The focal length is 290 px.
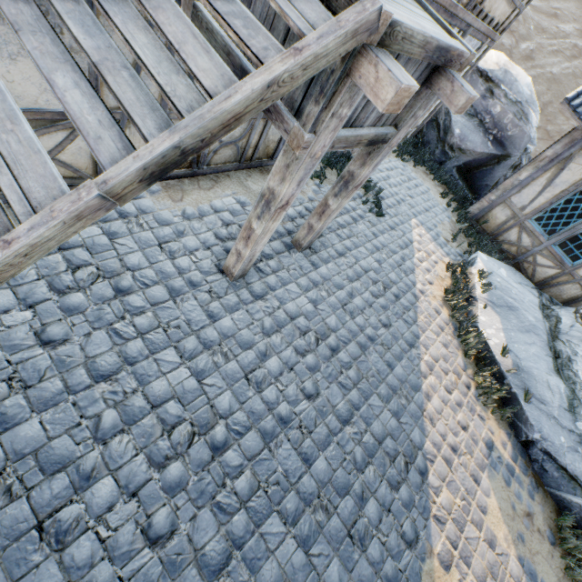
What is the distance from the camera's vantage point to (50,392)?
2.58m

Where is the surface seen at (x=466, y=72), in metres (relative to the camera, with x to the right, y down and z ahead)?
(4.56, -5.67, 7.54)

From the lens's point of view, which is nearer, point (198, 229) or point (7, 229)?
point (7, 229)

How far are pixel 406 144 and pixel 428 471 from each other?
28.7ft

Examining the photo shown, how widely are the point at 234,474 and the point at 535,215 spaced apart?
30.0ft

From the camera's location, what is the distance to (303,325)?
4180 millimetres

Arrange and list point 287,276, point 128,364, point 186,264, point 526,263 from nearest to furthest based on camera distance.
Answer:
1. point 128,364
2. point 186,264
3. point 287,276
4. point 526,263

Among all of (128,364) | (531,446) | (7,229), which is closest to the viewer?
(7,229)

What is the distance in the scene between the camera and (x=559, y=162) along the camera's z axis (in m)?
6.88

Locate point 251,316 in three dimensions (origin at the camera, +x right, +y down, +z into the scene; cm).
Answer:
(-52, 34, 386)

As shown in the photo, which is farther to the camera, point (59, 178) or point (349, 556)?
point (349, 556)

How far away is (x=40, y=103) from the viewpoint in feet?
8.57

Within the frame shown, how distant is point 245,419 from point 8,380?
7.08 ft

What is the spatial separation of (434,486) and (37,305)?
16.9ft

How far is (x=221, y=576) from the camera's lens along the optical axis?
252 cm

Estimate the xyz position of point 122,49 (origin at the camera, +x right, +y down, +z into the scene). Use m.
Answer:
(-1.53, -2.20, 2.65)

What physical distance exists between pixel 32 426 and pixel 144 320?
1.25 metres

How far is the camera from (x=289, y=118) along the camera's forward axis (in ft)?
7.31

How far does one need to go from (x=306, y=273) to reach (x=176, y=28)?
3.39 metres

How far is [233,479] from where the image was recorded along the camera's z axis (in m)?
2.90

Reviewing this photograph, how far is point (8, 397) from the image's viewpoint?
2.45 metres

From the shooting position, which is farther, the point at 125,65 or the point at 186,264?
the point at 186,264

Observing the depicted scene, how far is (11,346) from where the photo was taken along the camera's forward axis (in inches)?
103
